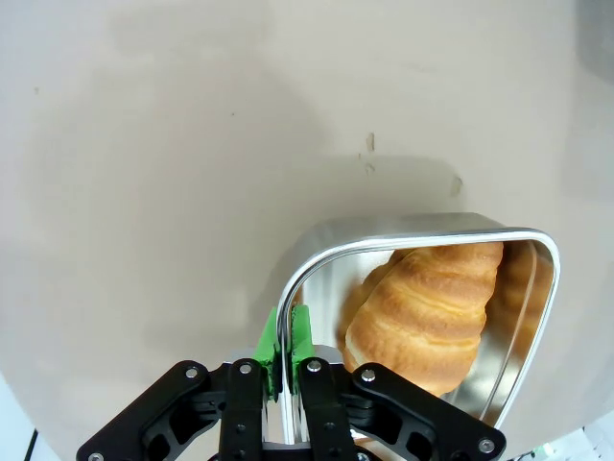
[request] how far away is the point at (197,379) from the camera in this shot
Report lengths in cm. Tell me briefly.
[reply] The point at (197,379) appears at a camera distance of 10 centimetres.
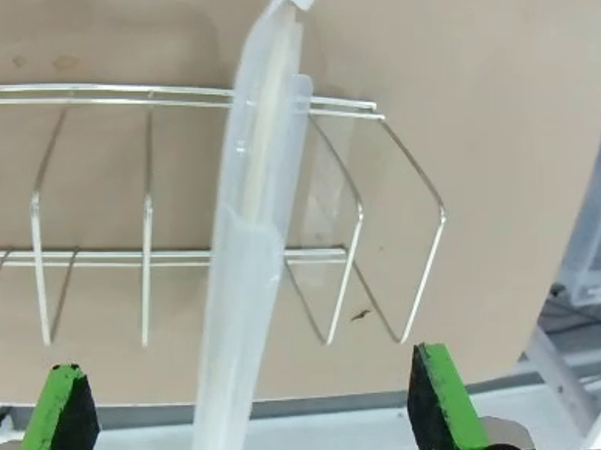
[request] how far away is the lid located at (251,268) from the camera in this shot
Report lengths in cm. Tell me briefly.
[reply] The lid located at (251,268) appears at a camera distance of 12 centimetres.
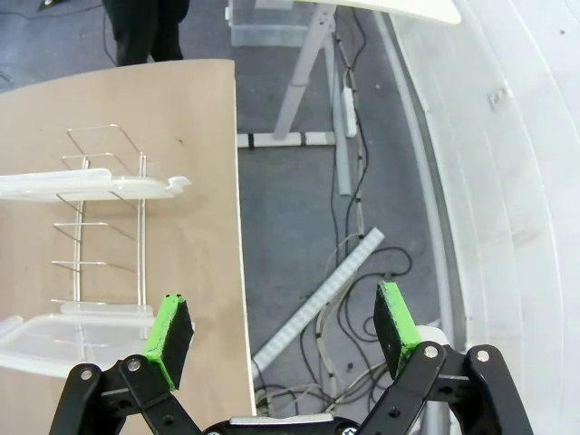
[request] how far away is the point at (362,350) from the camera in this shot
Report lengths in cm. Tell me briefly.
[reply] The point at (362,350) appears at a camera distance of 128 centimetres.
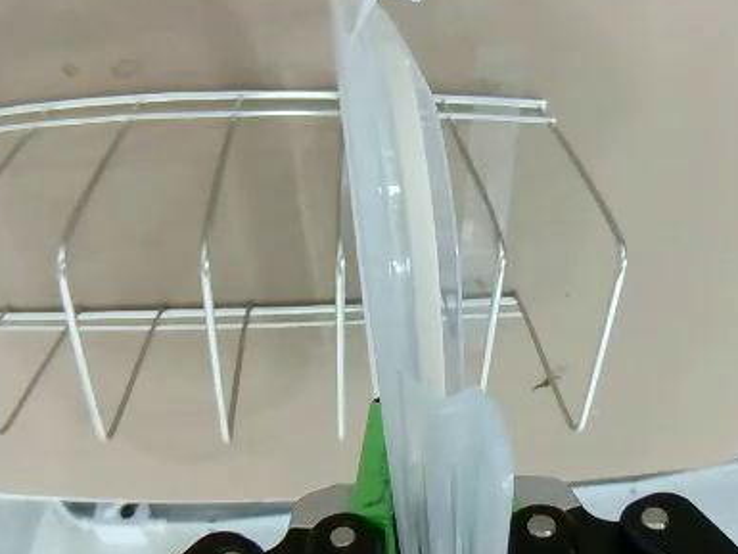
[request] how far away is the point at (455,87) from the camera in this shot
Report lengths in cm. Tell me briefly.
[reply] The point at (455,87) appears at a camera distance of 25 centimetres.
